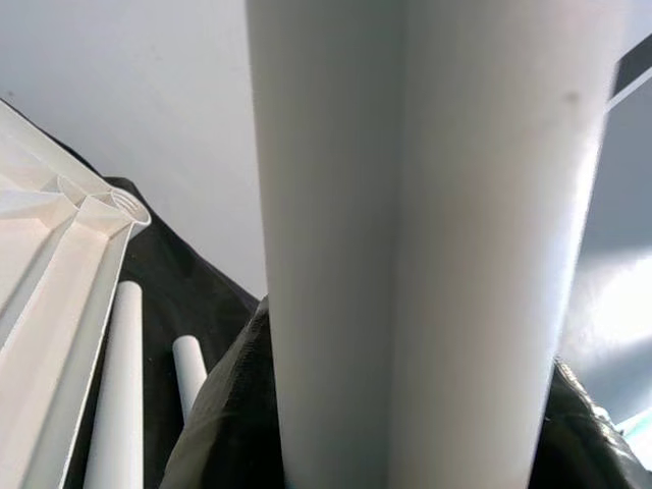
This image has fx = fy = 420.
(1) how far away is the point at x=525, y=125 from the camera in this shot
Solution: Roughly 4.5 centimeters from the viewpoint.
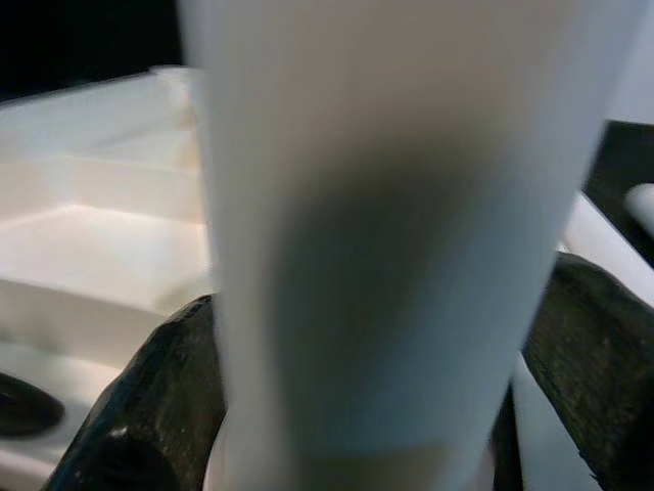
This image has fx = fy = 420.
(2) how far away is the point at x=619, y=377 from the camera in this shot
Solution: Roughly 6.1 centimeters from the viewpoint.
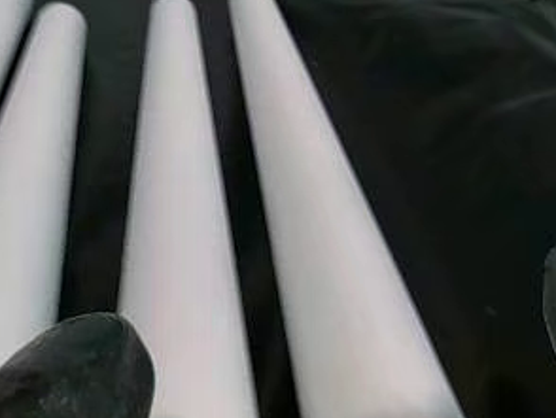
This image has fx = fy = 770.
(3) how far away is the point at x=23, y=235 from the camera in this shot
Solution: Roughly 20.2 centimeters from the viewpoint.
